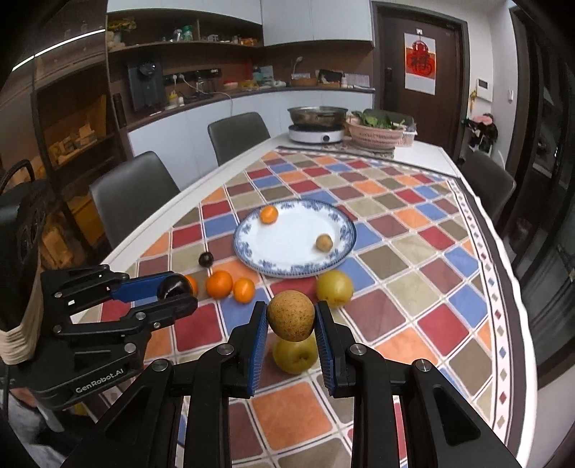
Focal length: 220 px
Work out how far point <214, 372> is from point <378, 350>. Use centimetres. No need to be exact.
23 centimetres.
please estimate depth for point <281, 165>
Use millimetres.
677 millimetres.
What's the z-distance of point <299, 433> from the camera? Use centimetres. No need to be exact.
17 centimetres.
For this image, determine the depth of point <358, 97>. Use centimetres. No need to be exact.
155 centimetres.
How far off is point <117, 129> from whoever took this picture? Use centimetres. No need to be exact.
72 centimetres.
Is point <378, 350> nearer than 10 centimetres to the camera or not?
No.
